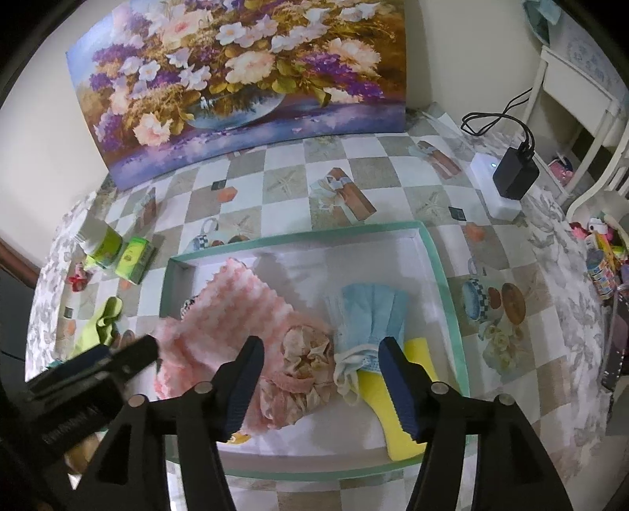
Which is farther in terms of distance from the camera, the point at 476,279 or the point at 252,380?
the point at 476,279

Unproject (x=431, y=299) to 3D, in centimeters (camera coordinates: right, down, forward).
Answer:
(11.7, 2.3, 22.9)

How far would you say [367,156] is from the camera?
1.063ft

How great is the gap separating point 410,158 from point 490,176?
0.128m

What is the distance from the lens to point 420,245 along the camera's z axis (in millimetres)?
247

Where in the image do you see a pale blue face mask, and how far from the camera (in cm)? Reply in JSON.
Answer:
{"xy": [374, 311], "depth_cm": 19.6}

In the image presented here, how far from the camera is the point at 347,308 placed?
0.207 metres

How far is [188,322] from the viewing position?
18.3 centimetres

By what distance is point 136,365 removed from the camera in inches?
4.27

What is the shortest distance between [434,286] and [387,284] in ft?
0.165

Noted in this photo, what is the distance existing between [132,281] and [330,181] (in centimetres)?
30.8

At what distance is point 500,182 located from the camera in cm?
24.5

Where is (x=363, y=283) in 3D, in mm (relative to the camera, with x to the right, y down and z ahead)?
(42, 6, 220)

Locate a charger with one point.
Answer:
(515, 173)

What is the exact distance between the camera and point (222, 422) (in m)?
0.060

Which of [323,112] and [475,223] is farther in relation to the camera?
[323,112]

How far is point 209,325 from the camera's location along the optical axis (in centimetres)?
19.9

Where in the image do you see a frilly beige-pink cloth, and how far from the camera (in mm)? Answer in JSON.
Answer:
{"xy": [305, 364], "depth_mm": 190}

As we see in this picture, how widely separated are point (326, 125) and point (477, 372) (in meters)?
0.408

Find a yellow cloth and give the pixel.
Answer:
(389, 410)

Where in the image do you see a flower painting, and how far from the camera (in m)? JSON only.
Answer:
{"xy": [236, 87], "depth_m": 0.273}
